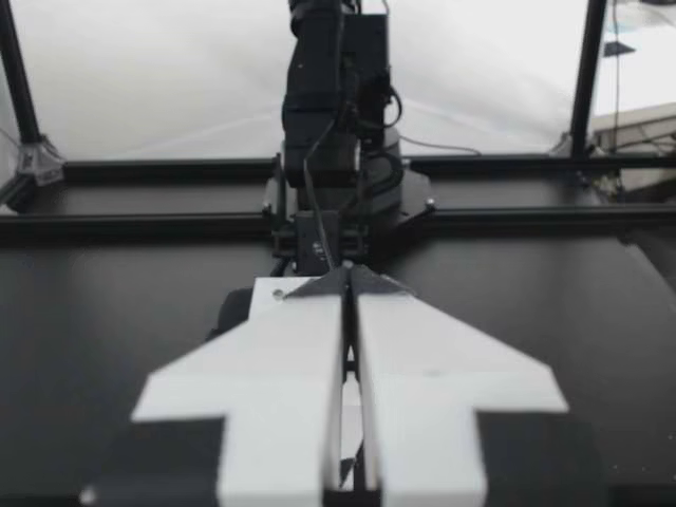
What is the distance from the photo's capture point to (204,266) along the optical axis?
2.319 feet

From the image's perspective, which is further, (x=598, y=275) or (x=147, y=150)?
(x=147, y=150)

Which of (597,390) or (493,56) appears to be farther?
(493,56)

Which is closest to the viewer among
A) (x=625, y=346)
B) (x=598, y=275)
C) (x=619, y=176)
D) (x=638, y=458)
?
(x=638, y=458)

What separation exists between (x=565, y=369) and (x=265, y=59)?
635mm

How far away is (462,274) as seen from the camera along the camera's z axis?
684 mm

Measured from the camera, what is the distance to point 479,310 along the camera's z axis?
630mm

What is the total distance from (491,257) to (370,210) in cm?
14.3

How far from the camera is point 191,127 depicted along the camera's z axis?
1.004 meters

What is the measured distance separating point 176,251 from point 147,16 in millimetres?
384

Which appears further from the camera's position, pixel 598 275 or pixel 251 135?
pixel 251 135

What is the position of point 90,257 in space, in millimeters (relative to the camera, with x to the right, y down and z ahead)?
(-291, 8, 731)

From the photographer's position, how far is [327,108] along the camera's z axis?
487 millimetres

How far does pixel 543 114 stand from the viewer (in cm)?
95.4

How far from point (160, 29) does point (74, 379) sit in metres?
0.562

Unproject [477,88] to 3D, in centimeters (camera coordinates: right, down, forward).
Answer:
(16.8, -23.0, 95.5)

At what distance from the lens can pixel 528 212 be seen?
765 mm

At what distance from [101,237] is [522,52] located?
595 mm

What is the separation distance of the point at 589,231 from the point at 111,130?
0.685 meters

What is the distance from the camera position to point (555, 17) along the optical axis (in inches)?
34.84

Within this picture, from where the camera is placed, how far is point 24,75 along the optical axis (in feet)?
2.891

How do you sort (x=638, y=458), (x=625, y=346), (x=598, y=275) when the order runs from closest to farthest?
(x=638, y=458)
(x=625, y=346)
(x=598, y=275)

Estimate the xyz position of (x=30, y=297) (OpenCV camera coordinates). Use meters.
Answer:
(-0.323, 0.047, 0.662)
